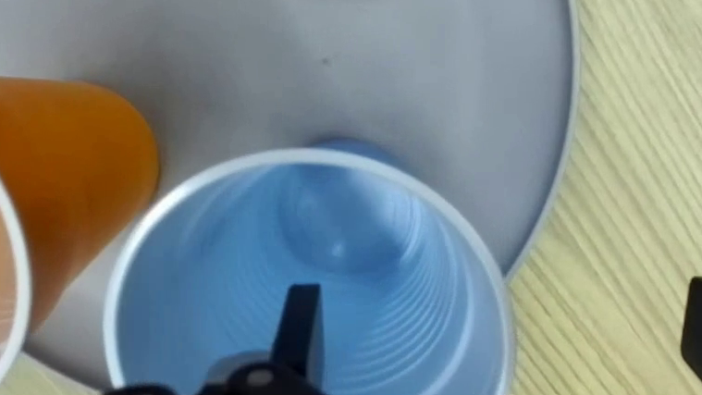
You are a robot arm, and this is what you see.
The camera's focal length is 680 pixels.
The camera sees the plate seen at <380, 71> at a depth of 0.26 metres.
Of the point at <73, 189> and the point at <506, 86>, the camera is closer to the point at <73, 189>.
Relative to the camera, the point at <663, 236> sits at a depth of 0.26 metres.
The range from the camera to the point at <456, 337> is 0.20 metres.
